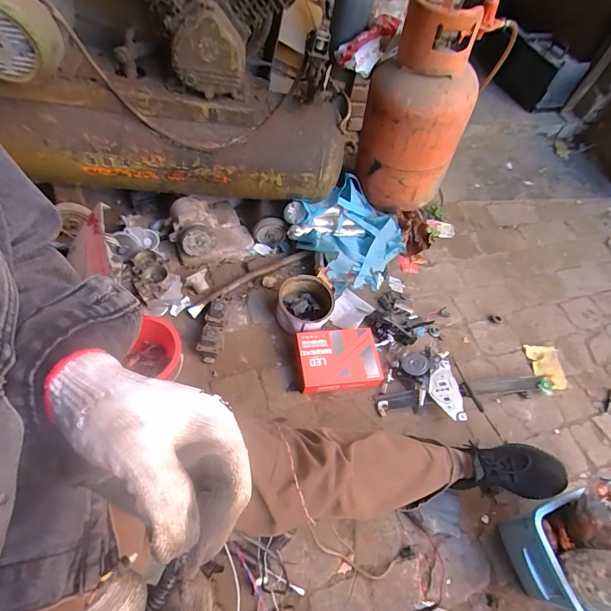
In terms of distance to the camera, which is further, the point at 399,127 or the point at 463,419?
the point at 399,127

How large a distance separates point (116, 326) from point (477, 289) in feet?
3.850

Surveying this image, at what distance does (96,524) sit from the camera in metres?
0.355

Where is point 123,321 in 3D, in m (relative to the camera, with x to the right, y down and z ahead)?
(-0.147, 0.013, 0.304)

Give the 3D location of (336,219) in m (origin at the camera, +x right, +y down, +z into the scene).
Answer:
(0.101, -0.280, 1.216)

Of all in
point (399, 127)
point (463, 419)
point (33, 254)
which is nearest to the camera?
point (33, 254)

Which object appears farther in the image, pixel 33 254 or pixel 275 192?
pixel 275 192

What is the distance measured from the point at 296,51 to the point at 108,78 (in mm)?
521

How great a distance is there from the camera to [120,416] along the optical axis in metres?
0.198

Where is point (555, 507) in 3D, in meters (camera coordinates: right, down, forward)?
(0.498, 0.401, 0.746)

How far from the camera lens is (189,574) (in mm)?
183

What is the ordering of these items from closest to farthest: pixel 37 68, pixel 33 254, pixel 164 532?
pixel 164 532, pixel 33 254, pixel 37 68

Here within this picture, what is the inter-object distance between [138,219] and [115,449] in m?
1.092

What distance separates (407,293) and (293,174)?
1.665 feet

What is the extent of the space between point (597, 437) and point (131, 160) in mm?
1406

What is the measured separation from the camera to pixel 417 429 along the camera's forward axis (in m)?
0.948

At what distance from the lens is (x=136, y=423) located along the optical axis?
0.196 m

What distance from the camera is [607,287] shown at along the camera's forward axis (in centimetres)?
135.5

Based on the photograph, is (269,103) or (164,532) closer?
(164,532)

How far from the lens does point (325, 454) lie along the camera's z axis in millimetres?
608

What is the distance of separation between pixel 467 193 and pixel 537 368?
781mm

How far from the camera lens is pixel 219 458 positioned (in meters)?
0.212

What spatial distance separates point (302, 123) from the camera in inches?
36.59
